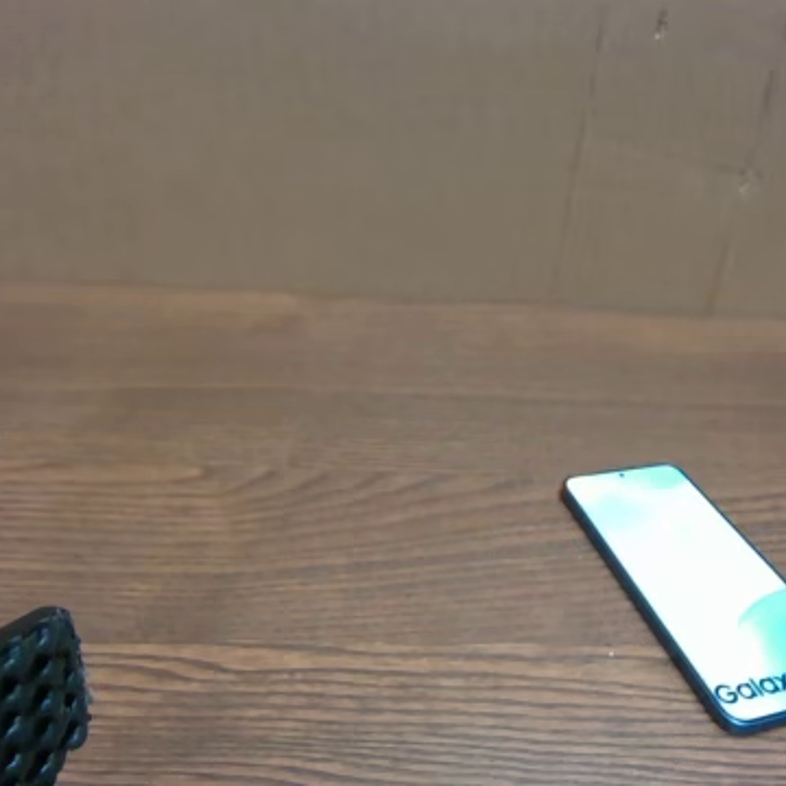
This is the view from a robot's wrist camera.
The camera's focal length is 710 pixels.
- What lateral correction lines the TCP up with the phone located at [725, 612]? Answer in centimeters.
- Right: 13.6 cm.
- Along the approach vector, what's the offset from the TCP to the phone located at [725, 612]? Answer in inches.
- About 6.8 in.
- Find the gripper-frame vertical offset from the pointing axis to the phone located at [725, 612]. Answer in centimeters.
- Down: 15.5 cm.
